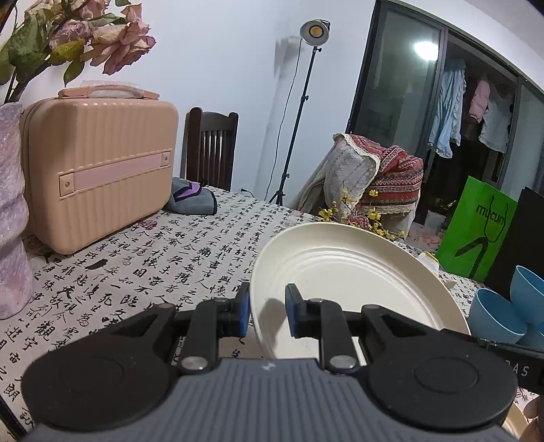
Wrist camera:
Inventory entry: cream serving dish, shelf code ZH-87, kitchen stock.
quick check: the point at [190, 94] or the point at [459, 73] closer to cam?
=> The point at [190, 94], I think.
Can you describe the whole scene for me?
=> A black gripper is at a large cream dish over a black and white speckled surface. Around it are a rounded beige-pink box, a purple vase with pink flowers, some blue dishware, a green object and a bundle of patterned cloth. Behind them are white walls, a dark wooden chair back and a dark-framed window with clothes hanging beyond it.
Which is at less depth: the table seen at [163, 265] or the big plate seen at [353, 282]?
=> The big plate is nearer the lens.
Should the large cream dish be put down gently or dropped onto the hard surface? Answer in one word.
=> Gently
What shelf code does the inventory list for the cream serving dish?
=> Shelf code ZH-87
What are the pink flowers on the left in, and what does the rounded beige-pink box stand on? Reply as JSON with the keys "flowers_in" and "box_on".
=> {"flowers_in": "purple vase", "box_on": "speckled countertop"}
